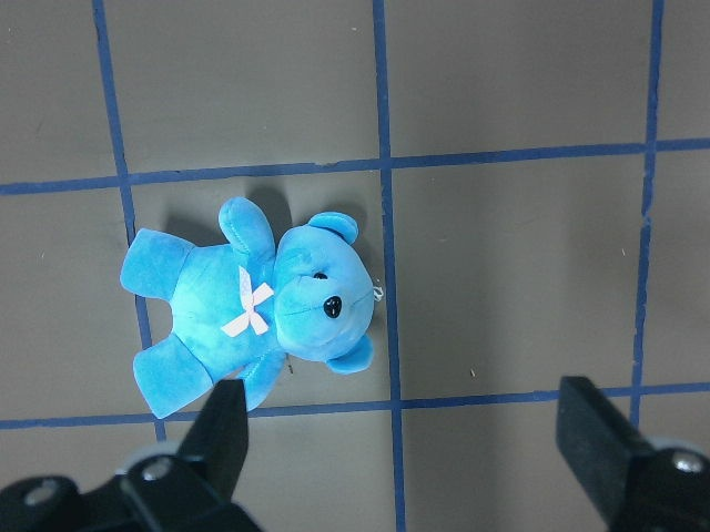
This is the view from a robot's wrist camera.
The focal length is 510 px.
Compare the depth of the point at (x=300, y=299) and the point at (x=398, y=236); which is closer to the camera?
the point at (x=300, y=299)
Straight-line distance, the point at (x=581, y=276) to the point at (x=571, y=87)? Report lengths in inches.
6.8 inches
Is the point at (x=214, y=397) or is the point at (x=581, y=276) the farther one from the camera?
the point at (x=581, y=276)
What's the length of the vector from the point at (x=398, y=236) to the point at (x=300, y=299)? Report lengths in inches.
4.7 inches
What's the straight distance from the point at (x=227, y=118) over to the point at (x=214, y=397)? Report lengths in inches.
14.8 inches
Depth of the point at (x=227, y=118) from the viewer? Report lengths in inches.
18.0 inches
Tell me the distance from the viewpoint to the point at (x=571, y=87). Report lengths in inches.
18.0 inches
